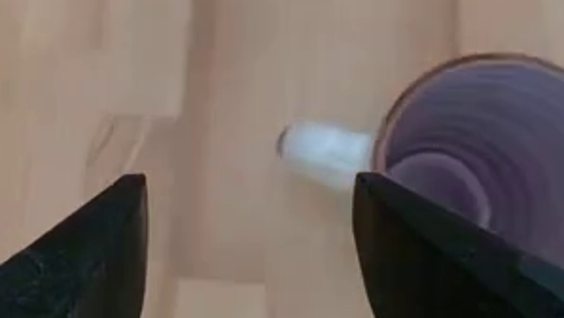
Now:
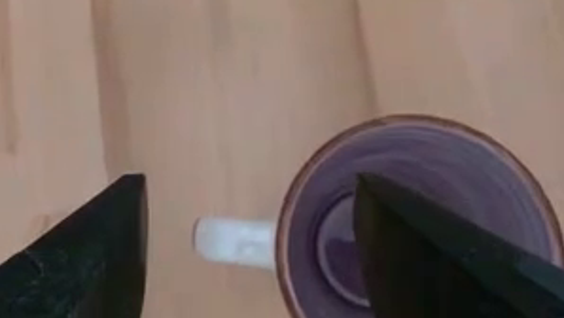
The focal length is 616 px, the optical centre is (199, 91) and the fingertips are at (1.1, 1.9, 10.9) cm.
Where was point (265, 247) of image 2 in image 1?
[356, 160]
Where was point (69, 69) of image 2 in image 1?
out of view
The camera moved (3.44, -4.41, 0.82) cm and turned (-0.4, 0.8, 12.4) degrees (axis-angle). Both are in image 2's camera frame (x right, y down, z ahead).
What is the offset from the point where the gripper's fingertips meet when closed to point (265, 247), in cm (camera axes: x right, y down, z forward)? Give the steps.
Same point in image 1: (356, 160)
Lens distortion: small
With the camera's turn undone = (356, 160) rotated by (0.4, -0.8, -12.4) degrees = (357, 121)
Disparity in y = 121 - 247 = -126 px
Pixels from centre = 121 - 91 = 30 px
Depth = (focal length * move down - pixels from centre * move ahead) / disparity = (616 * (-4.41) - 30 * 0.82) / (-126) = (-2716.56 - 24.6) / (-126) = -2741.16 / (-126) = 21.8 cm
Right of the camera = (x - centre x) * depth / focal length = (265 - 199) * 21.8 / 616 = 2.3 cm
Down from the camera = (y - centre y) * depth / focal length = (247 - 91) * 21.8 / 616 = 5.5 cm
From the fingertips = (right, down, depth) - fingertips = (2.3, 5.5, 21.8) - (1.1, 1.9, 10.9) = (1.2, 3.6, 10.9) cm
Would the fingertips close on that exact spot? no
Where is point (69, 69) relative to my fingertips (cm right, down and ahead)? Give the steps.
Same point in image 1: out of view, so can't triangulate
Depth ~ 32.7 cm
Right of the camera = (x - centre x) * depth / focal length = (69 - 199) * 32.7 / 616 = -6.9 cm
Down from the camera = (y - centre y) * depth / focal length = (69 - 91) * 32.7 / 616 = -1.2 cm
From the fingertips = (right, down, depth) - fingertips = (-6.9, -1.2, 32.7) - (1.1, 1.9, 10.9) = (-8.0, -3.1, 21.8) cm
Would the fingertips close on that exact spot? no
